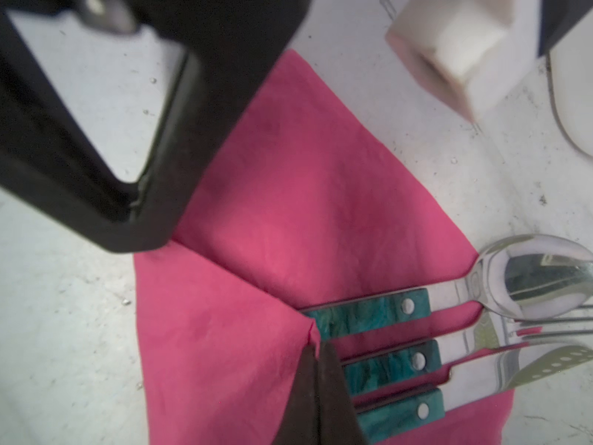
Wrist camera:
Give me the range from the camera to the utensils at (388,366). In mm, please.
108

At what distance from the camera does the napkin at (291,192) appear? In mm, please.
112

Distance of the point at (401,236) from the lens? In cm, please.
12.0

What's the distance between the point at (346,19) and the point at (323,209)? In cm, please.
9.9

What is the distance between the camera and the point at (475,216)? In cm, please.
13.6

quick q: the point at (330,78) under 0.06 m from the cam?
no

